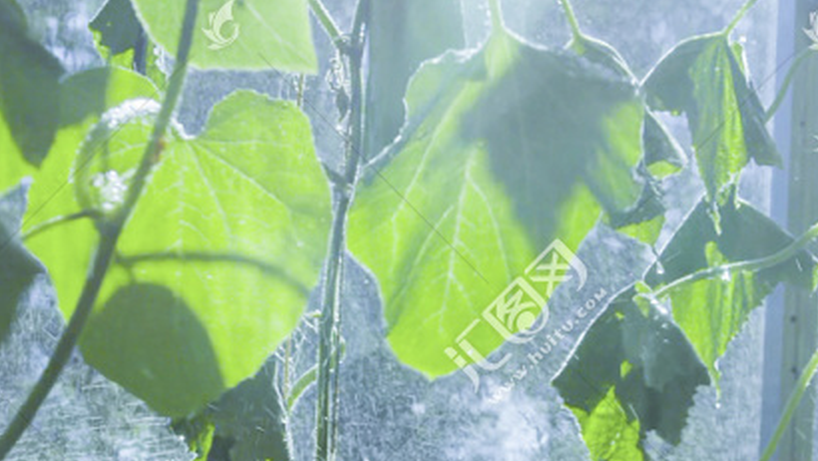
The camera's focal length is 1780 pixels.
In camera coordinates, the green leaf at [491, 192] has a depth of 73 cm.
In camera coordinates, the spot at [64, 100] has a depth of 67 cm.
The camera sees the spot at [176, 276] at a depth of 69 cm.
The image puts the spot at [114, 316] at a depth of 68 cm.
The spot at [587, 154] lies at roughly 72 cm from the camera.
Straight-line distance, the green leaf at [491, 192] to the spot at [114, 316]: 16 cm.
